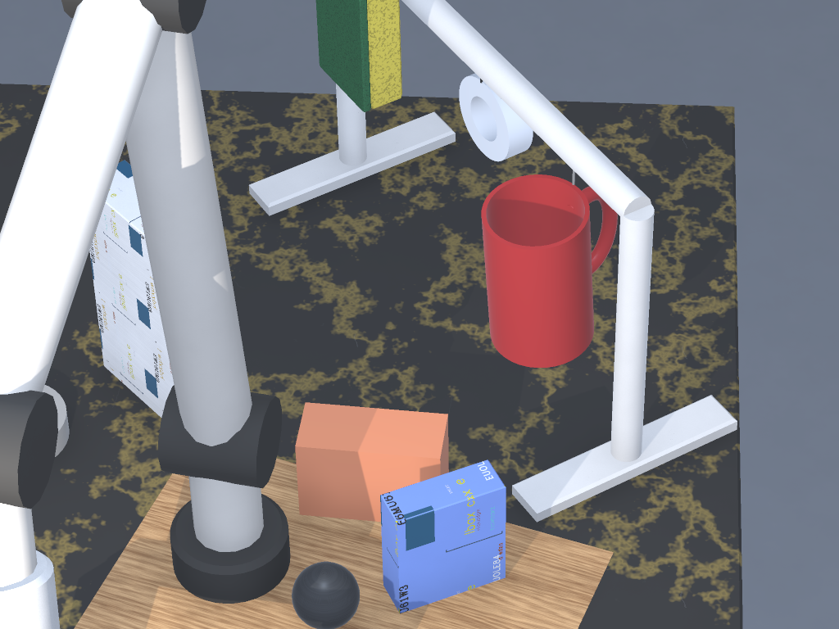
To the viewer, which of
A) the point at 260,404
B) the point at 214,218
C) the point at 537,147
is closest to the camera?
the point at 214,218

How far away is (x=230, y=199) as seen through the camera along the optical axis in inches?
84.07

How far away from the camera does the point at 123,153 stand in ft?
7.139

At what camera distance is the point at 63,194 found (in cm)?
142.8

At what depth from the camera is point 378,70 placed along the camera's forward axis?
78.90 inches

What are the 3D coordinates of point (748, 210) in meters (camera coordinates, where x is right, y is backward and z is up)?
(0.390, -3.439, 0.123)

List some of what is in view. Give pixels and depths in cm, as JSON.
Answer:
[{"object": "box", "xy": [443, 536], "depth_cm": 180.4}, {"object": "ball", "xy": [325, 595], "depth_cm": 179.9}]

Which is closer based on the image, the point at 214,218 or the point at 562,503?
the point at 214,218

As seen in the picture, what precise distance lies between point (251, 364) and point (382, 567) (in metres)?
0.211

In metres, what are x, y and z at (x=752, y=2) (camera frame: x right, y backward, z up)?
(0.429, -3.738, 0.402)

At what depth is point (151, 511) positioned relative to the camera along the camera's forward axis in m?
1.905

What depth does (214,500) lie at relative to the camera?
1.799 metres

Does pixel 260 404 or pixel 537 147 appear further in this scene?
pixel 537 147

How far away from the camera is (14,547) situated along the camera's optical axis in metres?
1.427

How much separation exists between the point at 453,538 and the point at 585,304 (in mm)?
177

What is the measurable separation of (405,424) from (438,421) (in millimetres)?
22

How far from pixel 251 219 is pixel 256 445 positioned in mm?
392

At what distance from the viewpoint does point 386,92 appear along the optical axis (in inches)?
79.57
